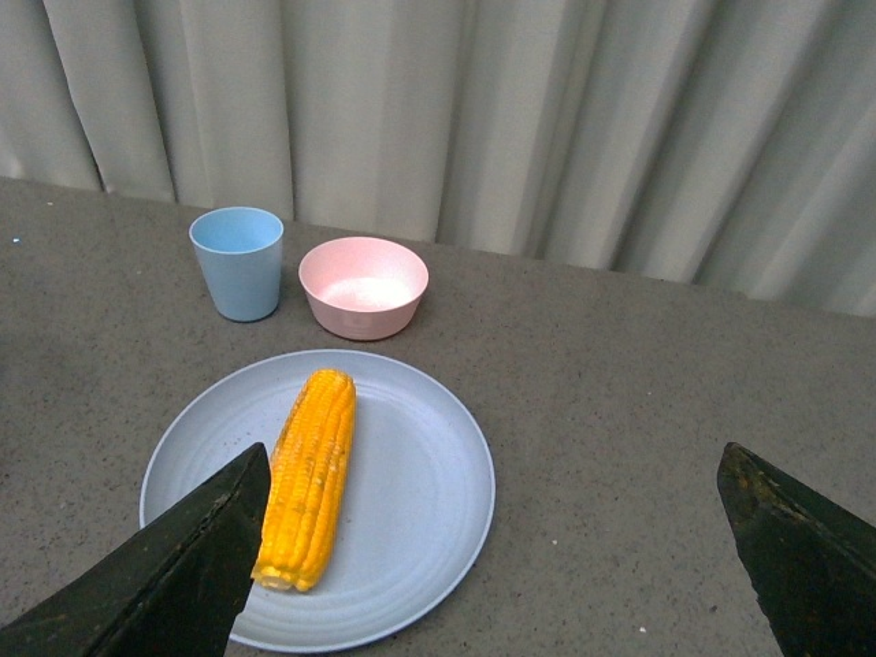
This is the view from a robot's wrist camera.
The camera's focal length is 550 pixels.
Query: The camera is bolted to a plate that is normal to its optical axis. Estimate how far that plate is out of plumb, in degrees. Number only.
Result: 39
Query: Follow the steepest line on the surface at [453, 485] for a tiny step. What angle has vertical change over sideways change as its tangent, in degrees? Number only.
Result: 23
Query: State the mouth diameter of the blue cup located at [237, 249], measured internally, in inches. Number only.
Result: 3
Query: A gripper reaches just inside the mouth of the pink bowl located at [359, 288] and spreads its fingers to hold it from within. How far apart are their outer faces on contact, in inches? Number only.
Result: 4
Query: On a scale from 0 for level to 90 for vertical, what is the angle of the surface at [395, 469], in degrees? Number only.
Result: 2
